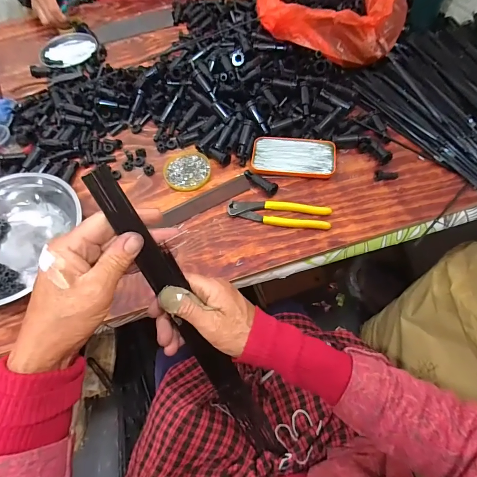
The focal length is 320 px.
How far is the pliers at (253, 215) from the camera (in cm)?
52.3
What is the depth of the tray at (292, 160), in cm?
57.0
